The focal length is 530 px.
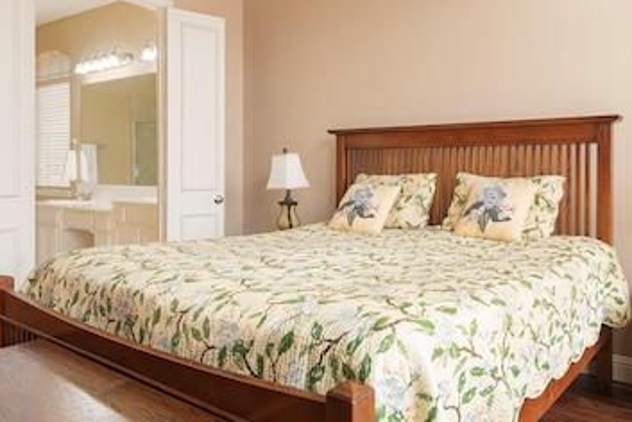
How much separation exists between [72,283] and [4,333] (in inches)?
19.6

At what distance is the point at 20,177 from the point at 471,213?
2609 millimetres

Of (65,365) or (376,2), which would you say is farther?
(376,2)

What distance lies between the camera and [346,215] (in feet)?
10.3

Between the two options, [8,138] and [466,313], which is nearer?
[466,313]

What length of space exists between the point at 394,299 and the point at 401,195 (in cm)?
188

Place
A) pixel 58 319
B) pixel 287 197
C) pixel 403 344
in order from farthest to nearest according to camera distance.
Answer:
pixel 287 197
pixel 58 319
pixel 403 344

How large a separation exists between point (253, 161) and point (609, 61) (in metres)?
3.00

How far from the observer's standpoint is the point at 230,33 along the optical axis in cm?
464

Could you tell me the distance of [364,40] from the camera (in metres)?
3.77

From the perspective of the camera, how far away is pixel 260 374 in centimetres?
134

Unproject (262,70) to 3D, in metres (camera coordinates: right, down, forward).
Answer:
(-0.43, -1.21, 4.56)

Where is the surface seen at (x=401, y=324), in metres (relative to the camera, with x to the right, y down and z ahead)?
(0.20, 0.26, 1.22)

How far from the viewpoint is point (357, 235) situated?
2.96 metres

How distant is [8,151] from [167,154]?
41.3 inches

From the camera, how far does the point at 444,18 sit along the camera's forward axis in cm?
330

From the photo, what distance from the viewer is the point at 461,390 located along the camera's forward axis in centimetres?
127

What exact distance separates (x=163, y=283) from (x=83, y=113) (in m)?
4.79

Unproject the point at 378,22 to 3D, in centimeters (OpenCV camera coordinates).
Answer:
(46, -135, 367)

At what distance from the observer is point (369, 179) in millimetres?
3456

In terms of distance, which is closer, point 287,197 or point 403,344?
point 403,344

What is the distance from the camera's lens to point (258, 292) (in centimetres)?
155

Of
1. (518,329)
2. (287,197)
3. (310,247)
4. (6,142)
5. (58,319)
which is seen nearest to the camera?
(518,329)
